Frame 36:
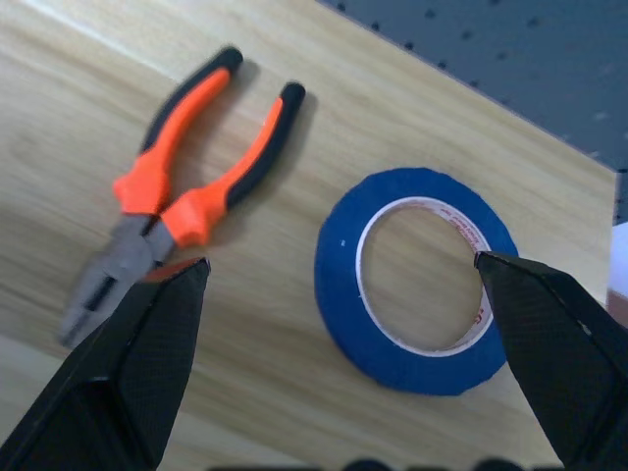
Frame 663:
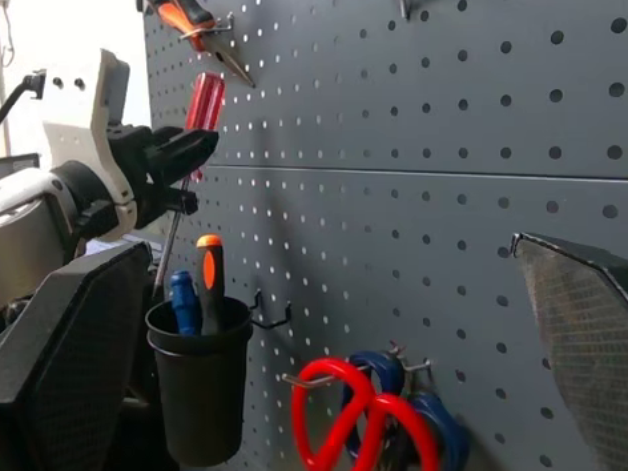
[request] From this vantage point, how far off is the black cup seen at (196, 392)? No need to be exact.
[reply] Roughly 409mm
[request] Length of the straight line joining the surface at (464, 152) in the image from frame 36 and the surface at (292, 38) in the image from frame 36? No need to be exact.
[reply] Roughly 123mm
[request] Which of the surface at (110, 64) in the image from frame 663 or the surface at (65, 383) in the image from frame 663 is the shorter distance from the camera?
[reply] The surface at (65, 383) in the image from frame 663
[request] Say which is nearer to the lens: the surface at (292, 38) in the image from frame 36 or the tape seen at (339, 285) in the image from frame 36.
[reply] The tape seen at (339, 285) in the image from frame 36
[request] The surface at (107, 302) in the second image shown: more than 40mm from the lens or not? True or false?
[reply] True
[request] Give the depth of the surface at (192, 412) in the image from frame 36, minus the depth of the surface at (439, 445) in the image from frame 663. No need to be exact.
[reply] -137mm
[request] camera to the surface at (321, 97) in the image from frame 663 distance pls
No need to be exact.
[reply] Roughly 351mm
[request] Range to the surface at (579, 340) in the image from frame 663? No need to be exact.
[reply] Roughly 86mm
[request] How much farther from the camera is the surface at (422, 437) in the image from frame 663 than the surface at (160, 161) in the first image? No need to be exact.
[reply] 125mm
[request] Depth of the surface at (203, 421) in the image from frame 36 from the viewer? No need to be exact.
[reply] Roughly 153mm
